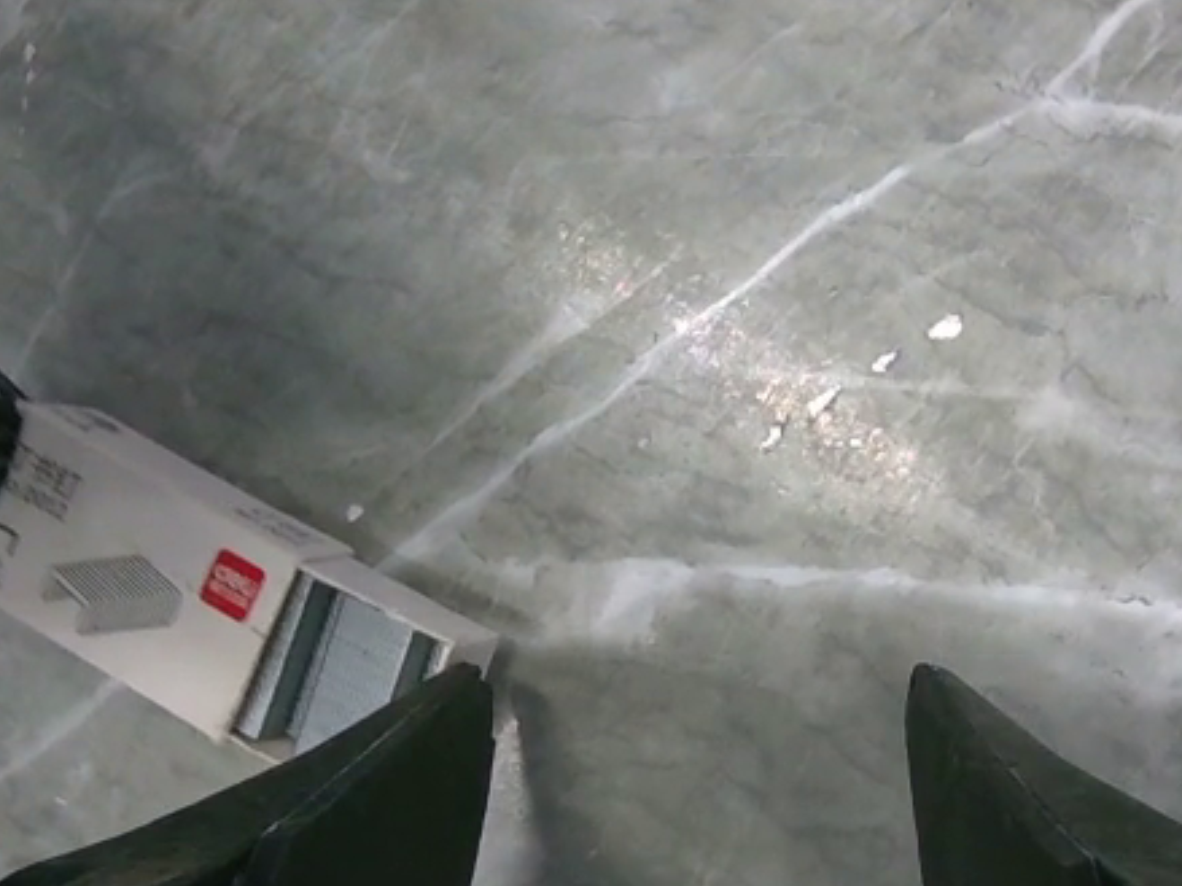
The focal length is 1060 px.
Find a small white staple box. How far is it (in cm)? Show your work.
Position in the image: (135, 566)
Edge pixels: (162, 707), (269, 510)
Apparent span = sqrt((269 - 162)^2 + (707 - 510)^2) = 224 px
Physical span ≈ 3.2 cm
Depth = focal length * physical span / apparent span = 1060 * 3.2 / 224 = 15.1 cm
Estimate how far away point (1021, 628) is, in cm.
15.1
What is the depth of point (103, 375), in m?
0.18
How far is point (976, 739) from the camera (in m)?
0.11
